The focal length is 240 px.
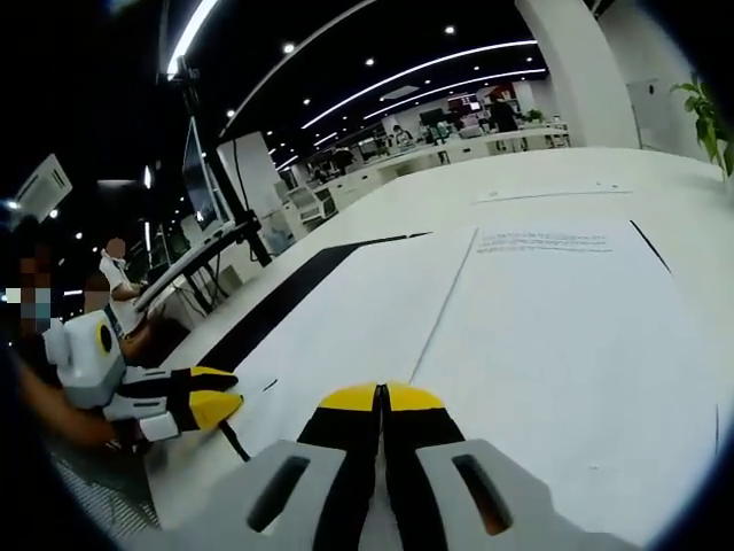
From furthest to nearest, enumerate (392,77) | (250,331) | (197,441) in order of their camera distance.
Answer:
(392,77) > (250,331) > (197,441)

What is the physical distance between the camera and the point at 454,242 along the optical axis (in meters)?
0.245

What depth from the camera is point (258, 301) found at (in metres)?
0.353

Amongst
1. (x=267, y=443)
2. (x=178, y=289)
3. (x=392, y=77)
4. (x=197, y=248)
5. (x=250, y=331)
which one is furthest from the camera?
(x=392, y=77)

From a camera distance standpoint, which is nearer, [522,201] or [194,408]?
[194,408]

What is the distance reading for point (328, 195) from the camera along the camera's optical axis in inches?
124.77

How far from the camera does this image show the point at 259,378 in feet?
0.585

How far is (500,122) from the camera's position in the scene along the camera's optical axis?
3108 millimetres

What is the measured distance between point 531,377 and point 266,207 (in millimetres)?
4860

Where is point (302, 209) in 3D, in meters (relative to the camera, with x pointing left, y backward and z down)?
(1.049, -3.187, -1.005)

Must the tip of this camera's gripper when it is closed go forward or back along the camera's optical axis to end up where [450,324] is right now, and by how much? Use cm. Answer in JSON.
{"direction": "forward", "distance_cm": 2.3}

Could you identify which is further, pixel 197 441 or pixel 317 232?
pixel 317 232

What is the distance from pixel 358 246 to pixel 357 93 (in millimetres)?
5530

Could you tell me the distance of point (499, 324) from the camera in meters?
0.130

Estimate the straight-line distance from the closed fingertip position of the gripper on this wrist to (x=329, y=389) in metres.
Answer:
0.037

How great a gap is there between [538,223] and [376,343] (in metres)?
0.202

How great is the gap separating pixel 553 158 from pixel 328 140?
5823 millimetres

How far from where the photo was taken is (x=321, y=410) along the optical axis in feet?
0.257

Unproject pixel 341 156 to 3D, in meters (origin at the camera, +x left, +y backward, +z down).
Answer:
(0.768, -4.685, -2.672)

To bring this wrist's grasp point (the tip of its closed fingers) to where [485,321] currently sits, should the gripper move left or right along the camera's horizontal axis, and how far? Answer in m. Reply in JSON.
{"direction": "right", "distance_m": 0.063}

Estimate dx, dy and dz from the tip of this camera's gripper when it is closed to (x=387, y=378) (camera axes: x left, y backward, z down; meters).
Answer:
(-0.002, -0.006, -0.006)

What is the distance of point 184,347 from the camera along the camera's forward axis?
32.9 centimetres

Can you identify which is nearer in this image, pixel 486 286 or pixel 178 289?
pixel 486 286

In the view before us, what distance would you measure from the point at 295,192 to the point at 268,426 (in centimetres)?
340.1

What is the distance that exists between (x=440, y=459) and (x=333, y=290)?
0.233 m

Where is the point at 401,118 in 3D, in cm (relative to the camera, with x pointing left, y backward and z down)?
(-64.6, -523.4, -419.5)

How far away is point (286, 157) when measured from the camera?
4.999 metres
